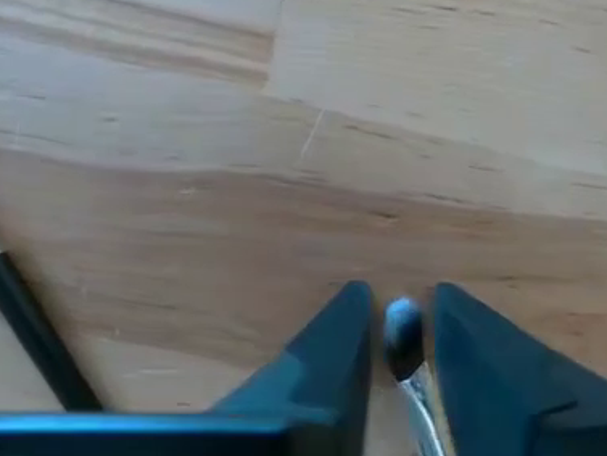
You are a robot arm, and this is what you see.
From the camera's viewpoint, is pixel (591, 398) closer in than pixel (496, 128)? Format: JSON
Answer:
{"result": true}
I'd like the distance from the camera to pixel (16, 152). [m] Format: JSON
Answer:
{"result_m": 0.099}
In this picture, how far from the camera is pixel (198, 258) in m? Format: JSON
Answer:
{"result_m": 0.101}
